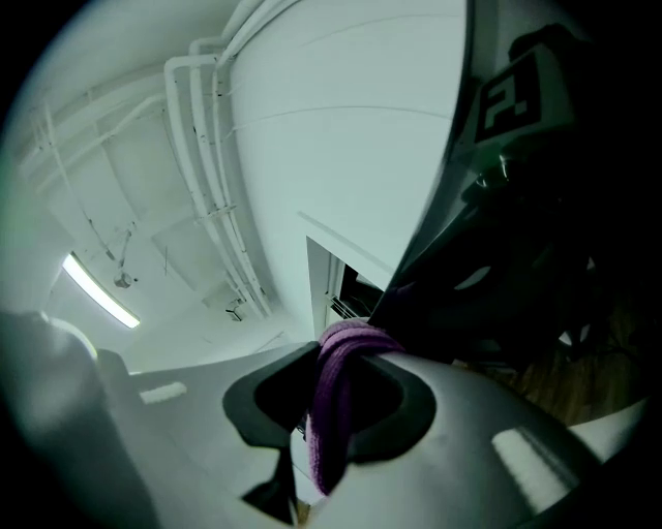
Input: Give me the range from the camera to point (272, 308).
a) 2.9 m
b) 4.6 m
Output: a
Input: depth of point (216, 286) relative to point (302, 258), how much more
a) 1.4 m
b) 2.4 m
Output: a
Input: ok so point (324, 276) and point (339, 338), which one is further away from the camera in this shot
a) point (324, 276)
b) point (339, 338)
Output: a
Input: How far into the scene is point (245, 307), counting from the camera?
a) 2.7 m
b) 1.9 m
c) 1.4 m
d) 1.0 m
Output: a
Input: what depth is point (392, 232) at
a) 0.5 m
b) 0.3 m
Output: a
